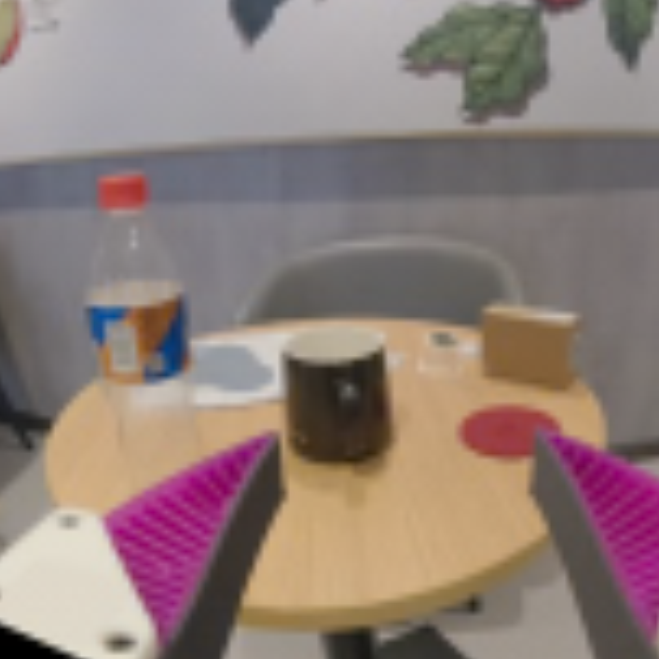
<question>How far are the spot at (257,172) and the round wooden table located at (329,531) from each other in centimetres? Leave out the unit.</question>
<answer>129.3</answer>
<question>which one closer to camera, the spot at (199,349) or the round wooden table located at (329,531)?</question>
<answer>round wooden table located at (329,531)</answer>
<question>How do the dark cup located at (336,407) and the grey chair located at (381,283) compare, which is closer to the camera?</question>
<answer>dark cup</answer>
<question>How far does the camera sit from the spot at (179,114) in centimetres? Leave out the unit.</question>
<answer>148.0</answer>
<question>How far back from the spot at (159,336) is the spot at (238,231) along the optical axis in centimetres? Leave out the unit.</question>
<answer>125.3</answer>
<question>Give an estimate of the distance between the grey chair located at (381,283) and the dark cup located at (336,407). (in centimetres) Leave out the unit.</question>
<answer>98.0</answer>
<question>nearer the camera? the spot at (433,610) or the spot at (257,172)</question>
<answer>spot at (433,610)</answer>
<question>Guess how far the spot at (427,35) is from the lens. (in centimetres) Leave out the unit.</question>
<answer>128.9</answer>
